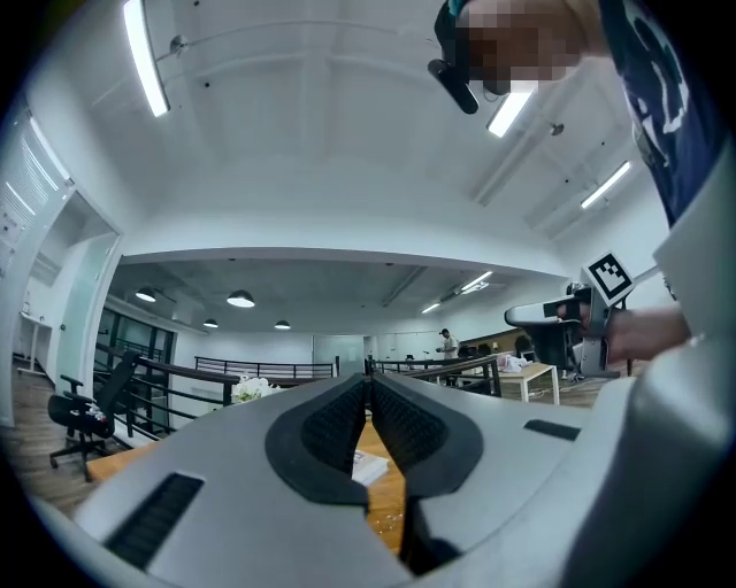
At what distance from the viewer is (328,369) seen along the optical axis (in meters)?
5.622

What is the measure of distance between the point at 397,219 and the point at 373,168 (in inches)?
40.60

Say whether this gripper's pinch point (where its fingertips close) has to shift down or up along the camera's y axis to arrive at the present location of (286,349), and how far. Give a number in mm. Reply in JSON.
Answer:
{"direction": "down", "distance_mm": 1875}

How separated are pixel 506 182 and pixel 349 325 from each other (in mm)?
5372

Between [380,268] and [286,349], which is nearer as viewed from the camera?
[380,268]

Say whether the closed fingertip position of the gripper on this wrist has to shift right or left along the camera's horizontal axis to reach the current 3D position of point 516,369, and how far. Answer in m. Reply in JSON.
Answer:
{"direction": "right", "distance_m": 1.684}

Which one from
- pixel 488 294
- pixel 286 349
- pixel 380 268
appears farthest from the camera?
pixel 286 349

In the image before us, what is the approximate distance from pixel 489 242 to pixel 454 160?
1.364m

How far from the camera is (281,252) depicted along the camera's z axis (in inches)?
61.20

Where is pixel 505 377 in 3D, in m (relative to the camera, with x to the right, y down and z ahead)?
(1.493, 0.923, 1.460)

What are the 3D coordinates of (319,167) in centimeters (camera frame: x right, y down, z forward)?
(-64.3, -171.5, 205.2)

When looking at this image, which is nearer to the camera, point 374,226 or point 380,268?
point 374,226

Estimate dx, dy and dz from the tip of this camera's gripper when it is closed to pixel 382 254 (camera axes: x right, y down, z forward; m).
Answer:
(0.156, -0.428, 1.609)

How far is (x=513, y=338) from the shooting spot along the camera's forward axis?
13.081 ft

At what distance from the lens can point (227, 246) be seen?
1400 millimetres

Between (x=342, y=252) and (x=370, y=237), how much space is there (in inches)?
13.86

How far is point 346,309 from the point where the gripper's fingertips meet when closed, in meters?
5.701

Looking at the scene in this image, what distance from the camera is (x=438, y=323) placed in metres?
5.653

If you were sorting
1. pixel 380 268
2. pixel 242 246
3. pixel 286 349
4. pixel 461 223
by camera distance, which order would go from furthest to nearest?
pixel 286 349 > pixel 380 268 > pixel 461 223 > pixel 242 246

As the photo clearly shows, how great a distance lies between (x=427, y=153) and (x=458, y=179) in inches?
28.70

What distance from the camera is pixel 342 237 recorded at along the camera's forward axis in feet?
5.512

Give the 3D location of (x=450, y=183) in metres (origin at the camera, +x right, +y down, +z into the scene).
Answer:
(1.390, -1.796, 2.441)

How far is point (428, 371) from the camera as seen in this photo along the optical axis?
1.376 metres

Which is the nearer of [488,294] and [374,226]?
[374,226]

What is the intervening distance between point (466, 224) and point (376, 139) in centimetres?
173.6

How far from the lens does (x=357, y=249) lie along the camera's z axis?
1648 millimetres

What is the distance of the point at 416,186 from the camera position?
229.9cm
